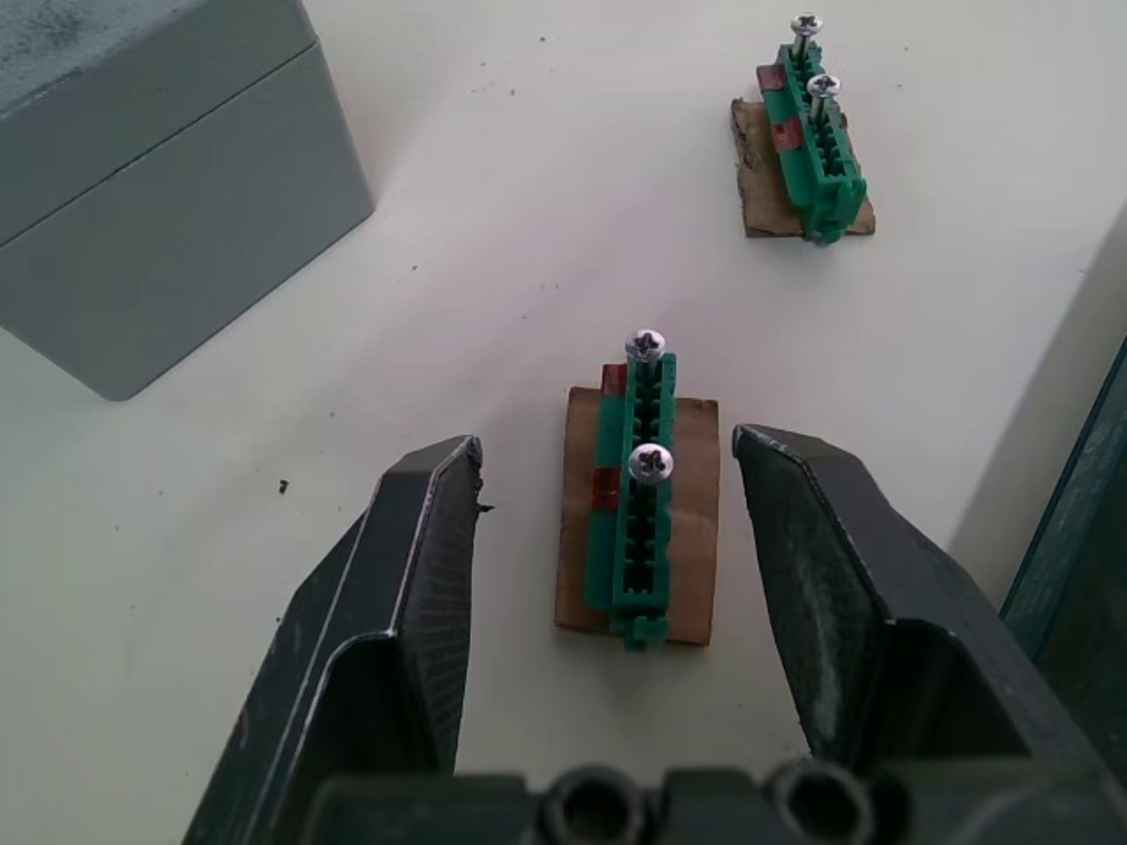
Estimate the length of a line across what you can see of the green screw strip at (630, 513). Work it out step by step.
True span ≈ 4.4 cm
Opposite edges: (626, 645), (635, 361)
Span in the image = √((635 − 626)² + (645 − 361)²) = 284 px
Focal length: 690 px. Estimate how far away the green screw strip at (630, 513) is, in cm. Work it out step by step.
Distance = focal length × true span / span in the image = 690 × 4.4 / 284 = 10.7 cm
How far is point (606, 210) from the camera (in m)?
0.150
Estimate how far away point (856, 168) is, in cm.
13.2
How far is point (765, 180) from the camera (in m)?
0.148
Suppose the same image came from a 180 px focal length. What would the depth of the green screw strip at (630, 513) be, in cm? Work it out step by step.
Distance = focal length × true span / span in the image = 180 × 4.4 / 284 = 2.8 cm
